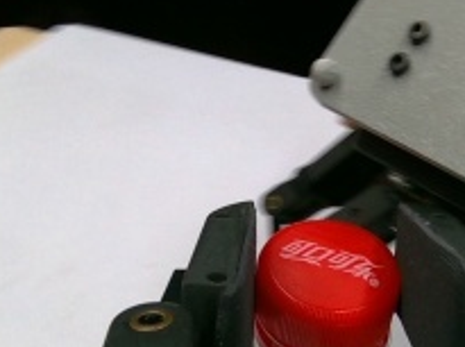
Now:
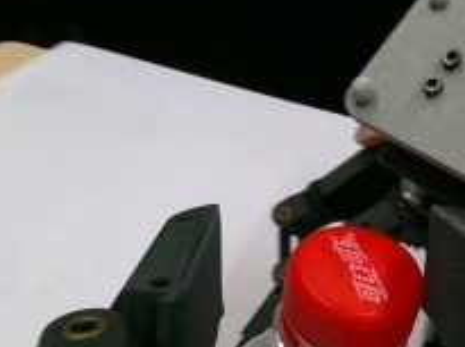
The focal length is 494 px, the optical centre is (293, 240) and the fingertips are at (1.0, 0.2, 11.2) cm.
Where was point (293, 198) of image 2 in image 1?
[282, 186]
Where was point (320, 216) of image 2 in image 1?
[311, 204]
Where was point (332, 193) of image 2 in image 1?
[320, 180]
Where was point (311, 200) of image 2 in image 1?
[300, 188]
